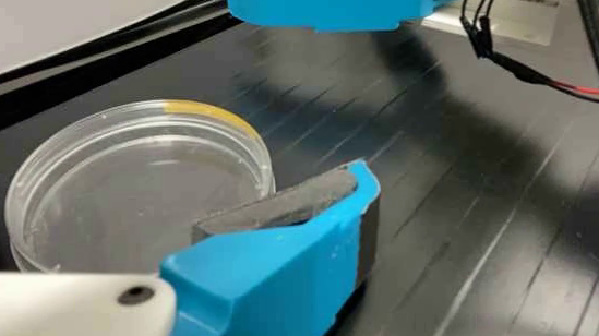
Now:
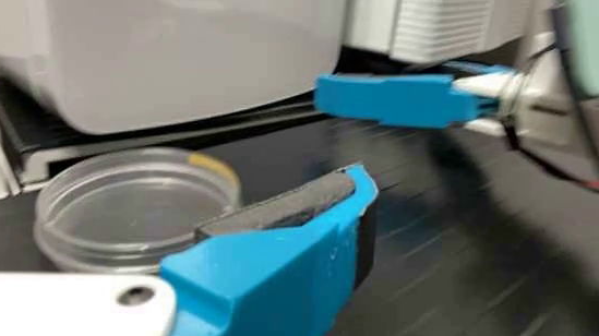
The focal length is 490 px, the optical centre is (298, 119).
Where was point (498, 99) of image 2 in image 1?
out of view
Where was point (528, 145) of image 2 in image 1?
[497, 44]
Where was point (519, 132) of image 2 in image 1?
[491, 33]
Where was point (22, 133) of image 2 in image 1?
out of view
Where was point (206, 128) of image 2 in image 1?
[92, 52]
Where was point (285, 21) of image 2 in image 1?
out of view
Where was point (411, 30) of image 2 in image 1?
out of view
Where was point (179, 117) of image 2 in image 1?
[47, 47]
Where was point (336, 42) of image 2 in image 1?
out of view
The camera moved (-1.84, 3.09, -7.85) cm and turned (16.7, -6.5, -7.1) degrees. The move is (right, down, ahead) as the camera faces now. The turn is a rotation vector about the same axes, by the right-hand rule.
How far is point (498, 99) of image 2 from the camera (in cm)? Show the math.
In image 1: out of view, so can't triangulate
Estimated depth ≈ 33.1 cm
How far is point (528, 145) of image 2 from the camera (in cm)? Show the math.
In image 1: (497, 44)
Lens distortion: small
Without the rotation = (497, 44) rotated by (-16.7, 6.5, 7.1) degrees = (566, 218)
Parallax in y = 218 - 145 = 73 px
Pixels from centre = 218 - 119 = 99 px
Depth = (focal length · move down - pixels from centre · move ahead) / parallax = (490 · 3.09 - 99 · (-7.85)) / 73 = (1514.1 - (-777.15)) / 73 = 2291.25 / 73 = 31.4 cm
